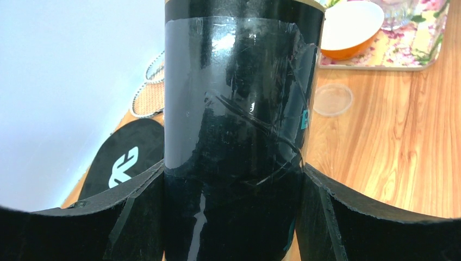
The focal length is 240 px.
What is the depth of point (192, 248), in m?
0.096
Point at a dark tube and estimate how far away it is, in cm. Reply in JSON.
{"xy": [242, 43], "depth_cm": 7.5}
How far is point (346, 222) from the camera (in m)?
0.073
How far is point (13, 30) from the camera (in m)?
0.467
